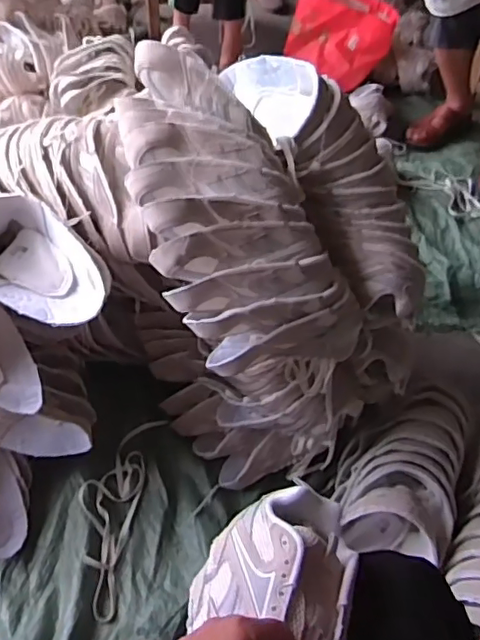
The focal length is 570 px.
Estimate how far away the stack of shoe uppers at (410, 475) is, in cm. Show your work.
Opposite edges: (429, 385), (403, 554)
Actual size ≈ 27.9 cm
Apparent size = √((429 − 403)² + (554 − 385)²) = 171 px
Depth = focal length × actual size ÷ apparent size = 570 × 27.9 ÷ 171 = 93.0 cm
